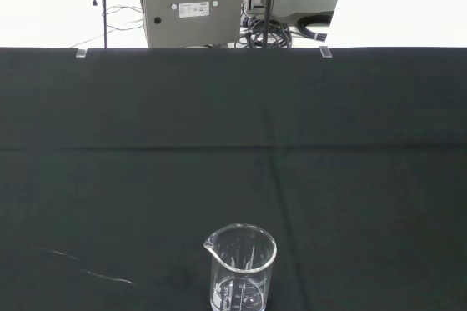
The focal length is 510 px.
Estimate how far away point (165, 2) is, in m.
2.101
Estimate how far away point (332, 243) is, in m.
0.655
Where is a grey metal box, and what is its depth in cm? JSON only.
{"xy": [188, 7], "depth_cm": 213.0}
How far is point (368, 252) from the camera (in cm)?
64.5
